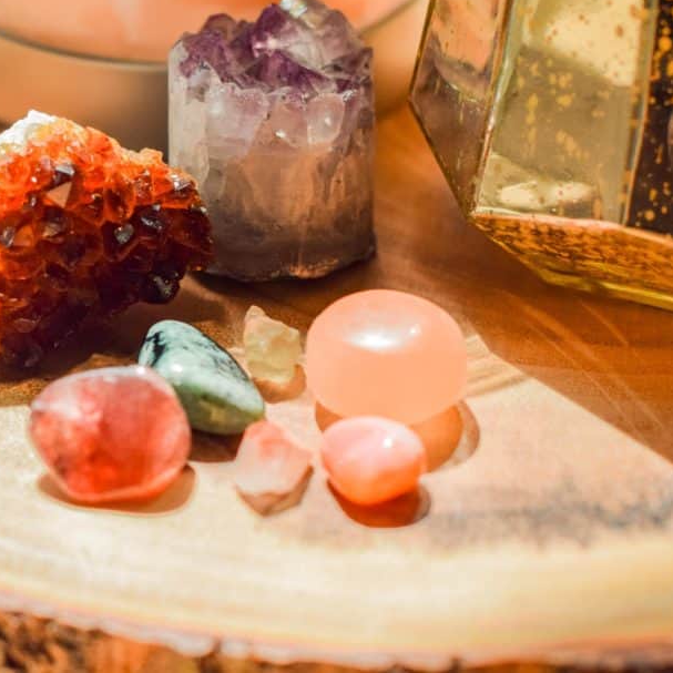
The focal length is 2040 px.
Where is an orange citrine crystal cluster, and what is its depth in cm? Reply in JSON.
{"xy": [61, 240], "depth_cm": 31.0}
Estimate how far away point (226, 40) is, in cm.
33.5
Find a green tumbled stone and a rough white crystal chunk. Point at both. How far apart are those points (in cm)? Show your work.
Green tumbled stone: at (202, 378), depth ~ 29.7 cm
Rough white crystal chunk: at (278, 139), depth ~ 32.3 cm
Gap in the image plane ~ 3.9 cm
Depth gap = 32.3 - 29.7 = 2.6 cm
Straight-line distance = sqrt(gap in the image plane**2 + depth gap**2) = sqrt(3.9**2 + 2.6**2) = 4.7 cm
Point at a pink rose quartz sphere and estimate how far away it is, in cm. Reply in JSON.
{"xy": [386, 356], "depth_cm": 29.7}
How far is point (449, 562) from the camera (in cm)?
27.6
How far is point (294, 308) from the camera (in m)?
0.332
